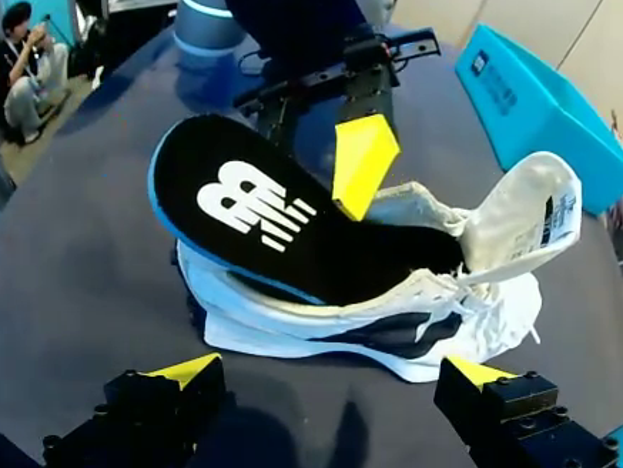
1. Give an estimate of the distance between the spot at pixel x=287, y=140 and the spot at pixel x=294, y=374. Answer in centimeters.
15.6 centimeters
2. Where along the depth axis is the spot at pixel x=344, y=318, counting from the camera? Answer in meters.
0.136 meters
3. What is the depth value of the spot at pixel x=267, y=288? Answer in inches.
5.5 inches
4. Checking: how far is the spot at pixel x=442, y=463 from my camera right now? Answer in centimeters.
16.9 centimeters
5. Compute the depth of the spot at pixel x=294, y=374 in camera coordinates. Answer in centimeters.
19.7 centimeters
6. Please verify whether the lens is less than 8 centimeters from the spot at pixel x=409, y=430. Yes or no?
no
